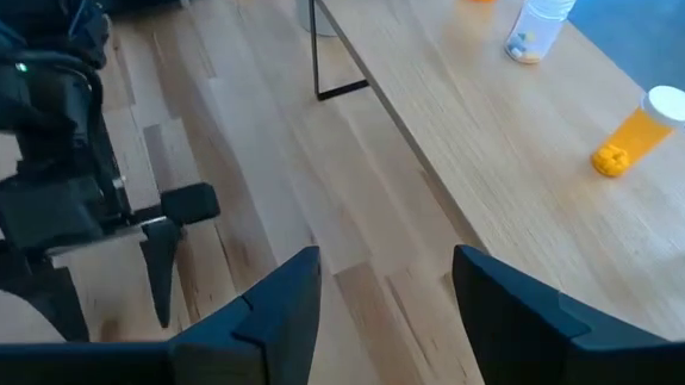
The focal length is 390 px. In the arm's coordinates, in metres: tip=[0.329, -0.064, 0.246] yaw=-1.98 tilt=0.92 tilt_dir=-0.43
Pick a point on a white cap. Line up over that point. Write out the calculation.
White cap: at (667, 104)
Going straight down, the gripper lands at: (358, 378)
Error right in the image: about 0.164 m
Error up in the image: about 0.114 m
Image right, in the arm's axes = (cos(yaw), sin(yaw)) = (cos(-1.98), sin(-1.98)) = (-0.398, -0.917)
Image up, in the arm's axes = (-sin(yaw), cos(yaw)) = (0.917, -0.398)
Move = error right * image right + error up * image up = 0.164 * (-0.398, -0.917) + 0.114 * (0.917, -0.398) = (0.039, -0.196) m
Goal = tip + move = (0.329, -0.064) + (0.039, -0.196) = (0.368, -0.260) m
Length of the move = sqrt(0.039^2 + (-0.196)^2) = 0.200 m
Lined up to begin with (within 0.02 m)? 0.200 >= 0.02, so no
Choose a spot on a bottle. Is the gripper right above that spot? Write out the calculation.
Bottle: at (548, 4)
Going straight down, the gripper lands at: (358, 378)
Error right in the image: about 0.131 m
Error up in the image: about 0.223 m
Image right, in the arm's axes = (cos(yaw), sin(yaw)) = (cos(-1.98), sin(-1.98)) = (-0.398, -0.917)
Image up, in the arm's axes = (-sin(yaw), cos(yaw)) = (0.917, -0.398)
Move = error right * image right + error up * image up = 0.131 * (-0.398, -0.917) + 0.223 * (0.917, -0.398) = (0.152, -0.209) m
Goal = tip + move = (0.329, -0.064) + (0.152, -0.209) = (0.481, -0.273) m
Length of the move = sqrt(0.152^2 + (-0.209)^2) = 0.258 m
Lined up (within 0.02 m)? 0.258 >= 0.02, so no
